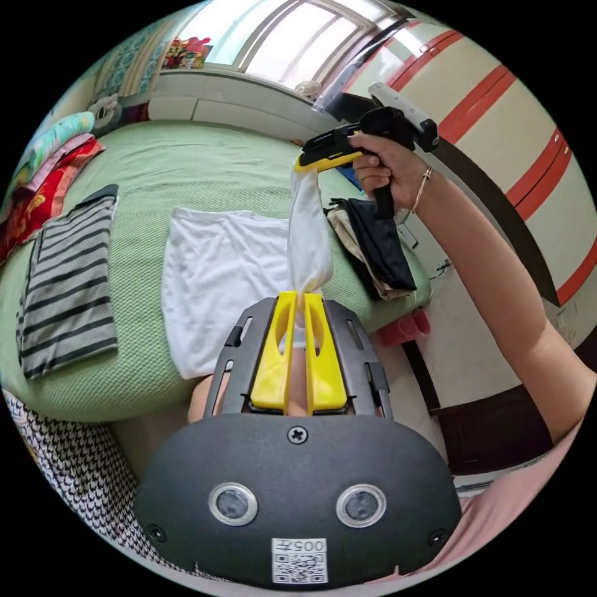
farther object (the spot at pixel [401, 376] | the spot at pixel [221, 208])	The spot at pixel [401, 376].
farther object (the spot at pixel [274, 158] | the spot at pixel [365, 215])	The spot at pixel [274, 158].
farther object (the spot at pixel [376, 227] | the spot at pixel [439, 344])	The spot at pixel [439, 344].
